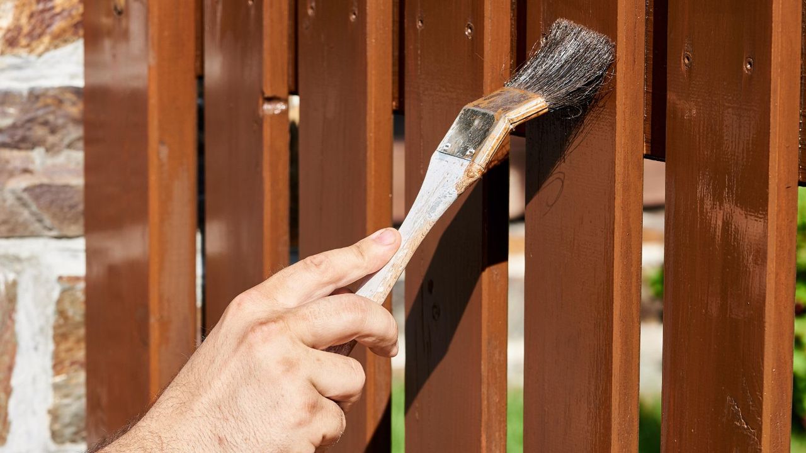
Estimate how far from the lens the metal ferrule at (489, 123) is.
Options: 688 mm | 457 mm
688 mm
How far is the brush handle at (417, 225) to the paintbrush at (488, 131)?
Options: 92 mm | 63 mm
63 mm
What distance is there between the metal ferrule at (489, 123) and the spot at (731, 42)?
Options: 253 mm | 131 mm
131 mm
Find the depth of the brush handle at (417, 225).
Options: 365 mm | 192 mm | 1320 mm | 694 mm
694 mm
I want the depth gap: how far behind the spot at (783, 258) is the spot at (430, 92)?
Options: 159 mm | 279 mm
159 mm
Compute the depth of the paintbrush at (488, 131) in camera coordinates.
Options: 686 mm | 205 mm | 375 mm | 1257 mm
686 mm
Estimate depth: the spot at (611, 191).
Options: 699 mm | 1221 mm | 400 mm | 2132 mm
699 mm
How much is the distance from the spot at (611, 191) to the spot at (783, 258)?
Options: 158 mm | 66 mm | 102 mm | 244 mm
102 mm
